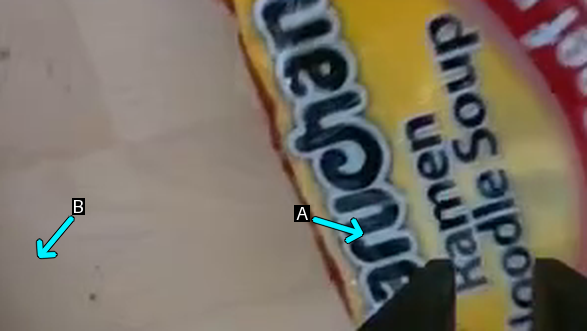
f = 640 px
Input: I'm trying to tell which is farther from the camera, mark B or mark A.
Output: mark B
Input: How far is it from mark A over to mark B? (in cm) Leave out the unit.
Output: 8.5
